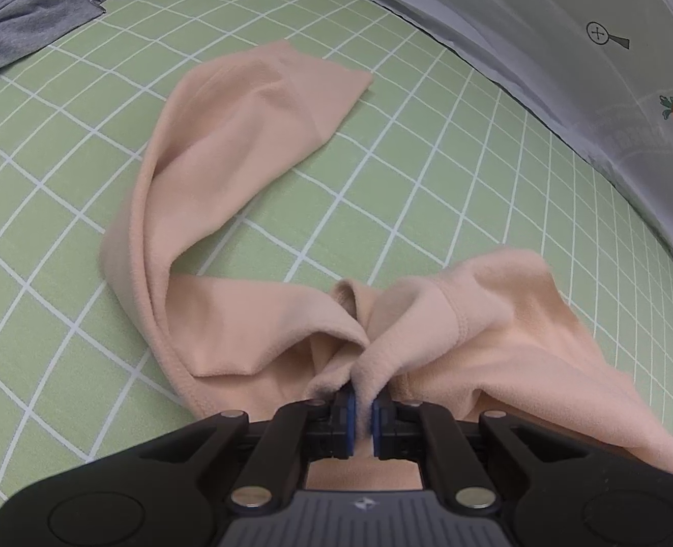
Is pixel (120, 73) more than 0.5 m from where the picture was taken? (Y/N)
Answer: N.
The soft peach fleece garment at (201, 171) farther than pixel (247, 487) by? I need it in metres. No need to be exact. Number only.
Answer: 0.12
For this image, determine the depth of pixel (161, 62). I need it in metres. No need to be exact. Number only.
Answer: 0.23
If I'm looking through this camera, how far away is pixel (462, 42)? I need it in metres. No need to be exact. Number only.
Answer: 0.37
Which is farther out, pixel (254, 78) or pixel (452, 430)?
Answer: pixel (254, 78)
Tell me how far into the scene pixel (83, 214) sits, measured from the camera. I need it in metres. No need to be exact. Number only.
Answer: 0.17
